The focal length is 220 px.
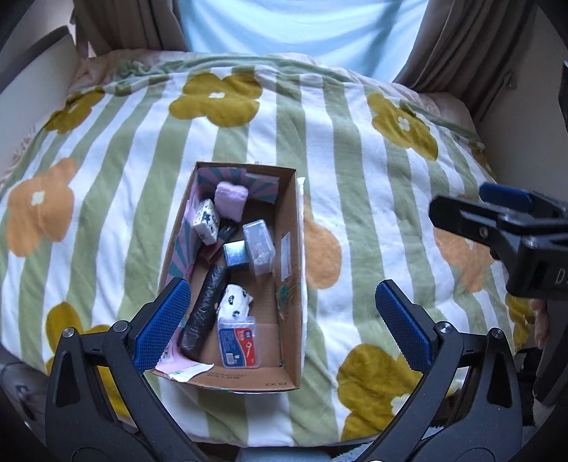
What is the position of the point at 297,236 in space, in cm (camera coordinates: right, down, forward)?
(1.8, 0.7, 28.4)

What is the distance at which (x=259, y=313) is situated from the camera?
322 mm

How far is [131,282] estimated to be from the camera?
298 millimetres

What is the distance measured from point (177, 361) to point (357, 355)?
0.879ft

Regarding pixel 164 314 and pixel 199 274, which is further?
pixel 199 274

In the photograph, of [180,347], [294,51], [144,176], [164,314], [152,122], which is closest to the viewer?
[164,314]

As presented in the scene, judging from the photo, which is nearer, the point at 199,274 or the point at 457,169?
the point at 199,274

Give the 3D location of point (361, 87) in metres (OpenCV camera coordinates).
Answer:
(0.256, -0.464, 0.575)

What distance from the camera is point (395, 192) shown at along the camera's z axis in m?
0.466

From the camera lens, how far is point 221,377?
216mm

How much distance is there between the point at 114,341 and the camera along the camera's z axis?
55 mm

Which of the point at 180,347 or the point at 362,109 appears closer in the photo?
the point at 180,347

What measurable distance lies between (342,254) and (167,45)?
97.0 centimetres

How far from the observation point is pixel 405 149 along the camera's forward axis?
0.490 metres

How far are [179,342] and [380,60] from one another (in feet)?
4.144

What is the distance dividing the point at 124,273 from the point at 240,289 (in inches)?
8.20

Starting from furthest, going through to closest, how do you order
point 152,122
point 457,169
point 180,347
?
point 457,169, point 152,122, point 180,347

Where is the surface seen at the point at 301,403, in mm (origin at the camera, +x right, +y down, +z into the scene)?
(26, 257, 253)

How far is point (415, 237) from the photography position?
442 mm

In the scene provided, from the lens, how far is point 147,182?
1.213 ft

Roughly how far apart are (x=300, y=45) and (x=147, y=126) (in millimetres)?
776

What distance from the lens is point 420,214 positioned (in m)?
0.461

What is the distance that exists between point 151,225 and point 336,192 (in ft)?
1.207
